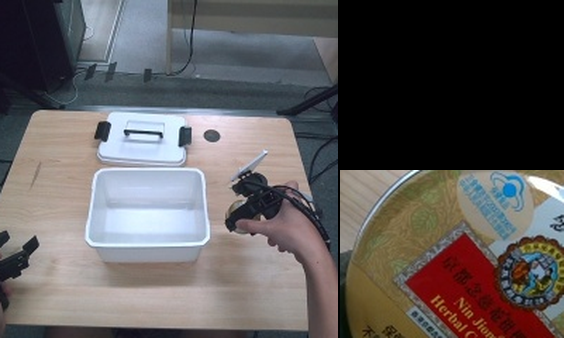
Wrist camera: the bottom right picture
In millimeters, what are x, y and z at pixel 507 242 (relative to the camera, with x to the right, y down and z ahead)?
(12, -2, 75)

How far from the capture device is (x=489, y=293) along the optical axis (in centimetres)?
7.8

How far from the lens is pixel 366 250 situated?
76mm

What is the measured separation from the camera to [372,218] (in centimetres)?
7.4

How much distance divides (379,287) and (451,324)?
18mm

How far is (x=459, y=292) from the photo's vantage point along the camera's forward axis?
7.8cm

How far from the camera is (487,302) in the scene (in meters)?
0.078

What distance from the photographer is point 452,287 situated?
0.254 feet

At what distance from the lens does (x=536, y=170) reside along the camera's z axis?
2.79 inches

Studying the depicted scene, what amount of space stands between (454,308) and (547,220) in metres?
0.028

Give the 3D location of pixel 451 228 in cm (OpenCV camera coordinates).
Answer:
(0.0, -0.5, 7.4)

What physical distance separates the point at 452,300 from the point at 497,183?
0.027m

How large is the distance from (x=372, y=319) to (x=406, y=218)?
0.082 ft

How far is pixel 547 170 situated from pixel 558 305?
0.030 meters

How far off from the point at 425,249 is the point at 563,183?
1.26 inches

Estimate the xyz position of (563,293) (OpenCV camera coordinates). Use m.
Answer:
(0.025, 0.009, 0.078)

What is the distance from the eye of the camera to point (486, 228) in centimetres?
7.4

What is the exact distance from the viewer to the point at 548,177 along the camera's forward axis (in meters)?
0.071
